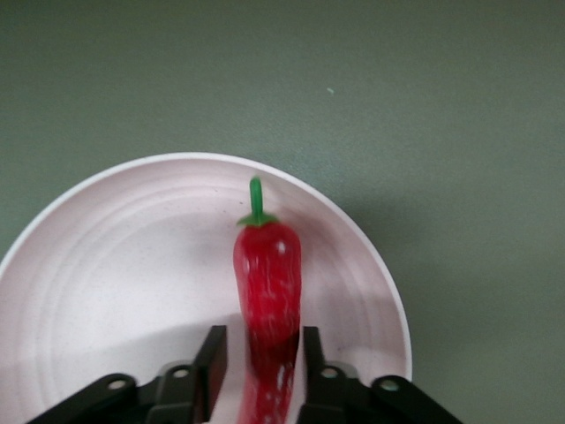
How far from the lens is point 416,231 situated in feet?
0.594

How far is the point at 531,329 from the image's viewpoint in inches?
7.19

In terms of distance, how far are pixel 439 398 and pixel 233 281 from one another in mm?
128

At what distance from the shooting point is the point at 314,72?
7.04 inches

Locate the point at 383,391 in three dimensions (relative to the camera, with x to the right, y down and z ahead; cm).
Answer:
(3.0, 5.4, 10.5)

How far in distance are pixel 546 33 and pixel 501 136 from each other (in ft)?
0.193

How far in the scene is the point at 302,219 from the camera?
0.166 meters

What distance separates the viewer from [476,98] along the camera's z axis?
18.0 centimetres

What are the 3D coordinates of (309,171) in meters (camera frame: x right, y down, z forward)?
(0.013, -0.023, 0.180)

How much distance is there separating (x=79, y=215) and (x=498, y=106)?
219 mm

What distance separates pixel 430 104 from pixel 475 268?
0.297 ft

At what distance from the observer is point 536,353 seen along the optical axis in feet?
0.600

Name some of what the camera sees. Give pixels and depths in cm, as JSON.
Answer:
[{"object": "red chili pepper", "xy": [266, 264], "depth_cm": 14.2}, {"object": "plate", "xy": [115, 264], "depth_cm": 17.2}]

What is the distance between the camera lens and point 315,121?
7.05 inches

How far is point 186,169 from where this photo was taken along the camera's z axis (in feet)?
0.516
